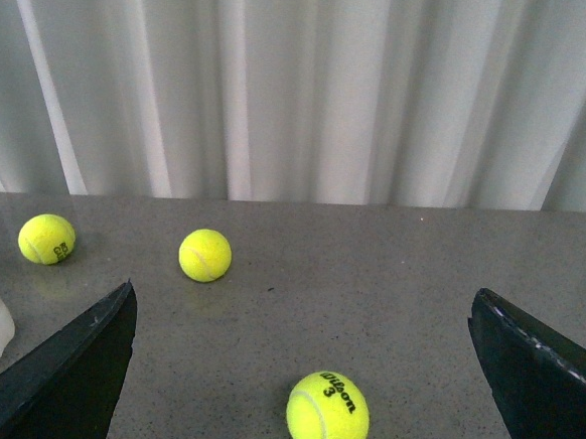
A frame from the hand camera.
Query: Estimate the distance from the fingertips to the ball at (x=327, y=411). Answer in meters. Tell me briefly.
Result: 0.247 metres in a straight line.
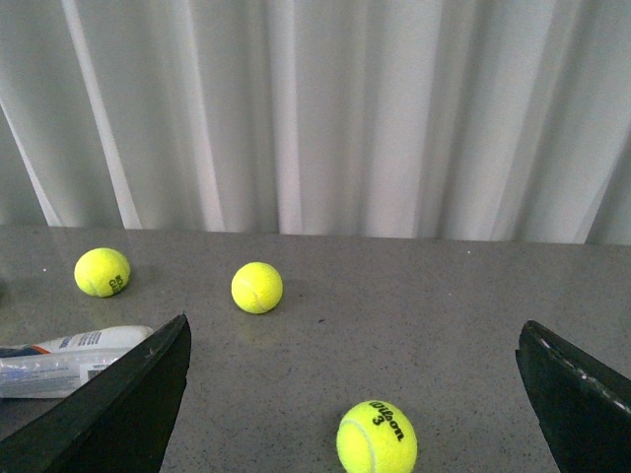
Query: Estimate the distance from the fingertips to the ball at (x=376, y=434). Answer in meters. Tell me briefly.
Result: 0.249 metres in a straight line.
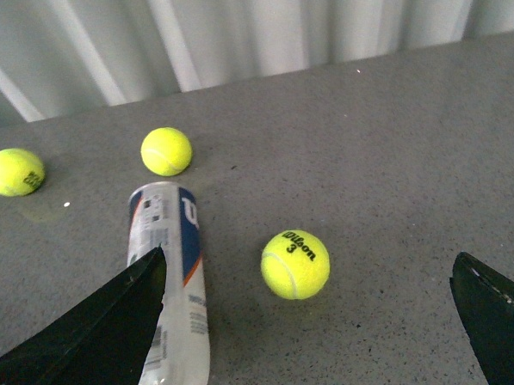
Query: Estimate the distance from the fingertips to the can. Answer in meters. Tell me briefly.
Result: 0.282 metres in a straight line.
